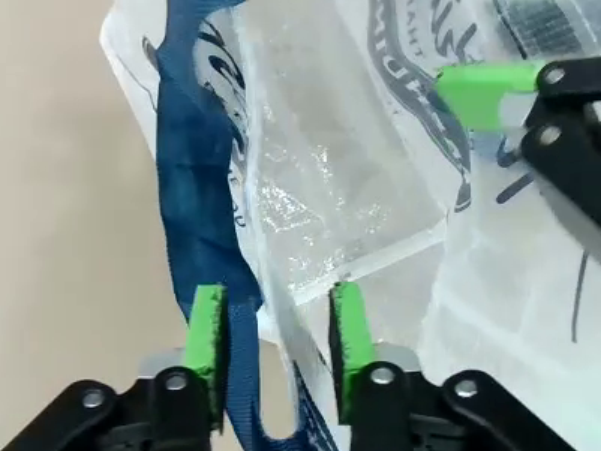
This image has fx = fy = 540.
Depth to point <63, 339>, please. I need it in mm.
I'd say 366 mm.
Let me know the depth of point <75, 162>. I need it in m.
I'd say 0.349 m.
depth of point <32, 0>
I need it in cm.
Depth: 32.6 cm.
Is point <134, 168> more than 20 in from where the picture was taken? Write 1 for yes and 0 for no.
0
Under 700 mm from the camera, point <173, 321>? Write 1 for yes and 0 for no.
1
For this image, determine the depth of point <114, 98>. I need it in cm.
I'd say 34.8 cm.
